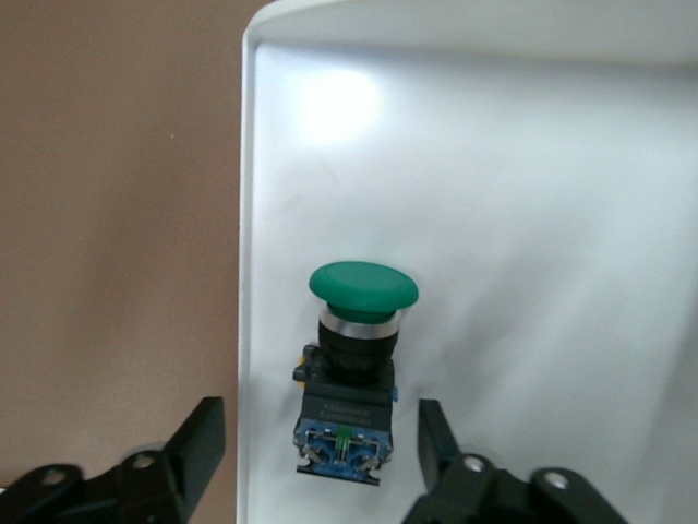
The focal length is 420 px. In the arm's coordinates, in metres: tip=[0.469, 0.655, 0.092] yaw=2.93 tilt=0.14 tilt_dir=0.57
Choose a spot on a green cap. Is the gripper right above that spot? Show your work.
Green cap: at (362, 292)
Going straight down, the gripper lands at: (328, 401)
Gap right in the image: about 0.015 m
Gap up in the image: about 0.045 m
Image right, in the arm's axes = (cos(yaw), sin(yaw)) = (cos(2.93), sin(2.93)) = (-0.978, 0.210)
Image up, in the arm's axes = (-sin(yaw), cos(yaw)) = (-0.210, -0.978)
Move = gap right * image right + gap up * image up = 0.015 * (-0.978, 0.210) + 0.045 * (-0.210, -0.978) = (-0.024, -0.041) m
New position = tip + move = (0.469, 0.655) + (-0.024, -0.041) = (0.445, 0.614) m
Length of the move = sqrt((-0.024)^2 + (-0.041)^2) = 0.048 m
Lined up (within 0.02 m)? 0.048 >= 0.02, so no
